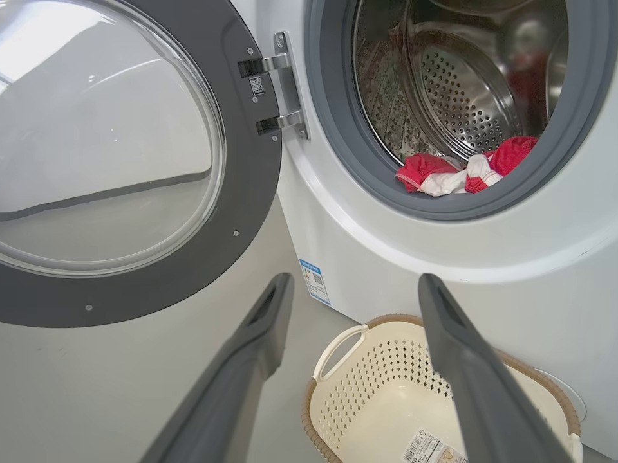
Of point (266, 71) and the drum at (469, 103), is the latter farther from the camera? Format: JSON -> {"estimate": true}
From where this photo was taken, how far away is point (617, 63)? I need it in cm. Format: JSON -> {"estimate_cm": 19.1}
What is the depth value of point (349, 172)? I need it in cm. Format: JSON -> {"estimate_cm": 45.8}
